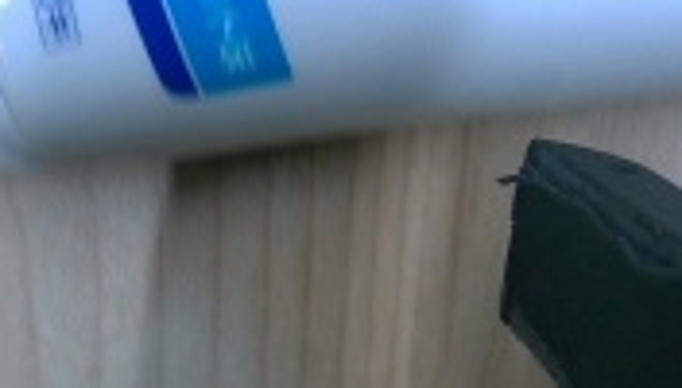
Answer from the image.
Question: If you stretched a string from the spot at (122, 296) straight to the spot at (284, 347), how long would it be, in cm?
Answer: Looks like 2.7 cm.

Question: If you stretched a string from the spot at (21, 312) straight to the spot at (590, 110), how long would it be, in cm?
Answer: Looks like 9.2 cm.

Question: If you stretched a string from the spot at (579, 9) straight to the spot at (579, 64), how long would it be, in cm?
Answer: Looks like 0.7 cm.

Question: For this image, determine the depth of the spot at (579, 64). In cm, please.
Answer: Looks like 10.8 cm.

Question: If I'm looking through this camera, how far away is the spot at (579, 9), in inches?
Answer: About 4.1 in.

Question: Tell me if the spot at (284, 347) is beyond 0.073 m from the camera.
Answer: yes

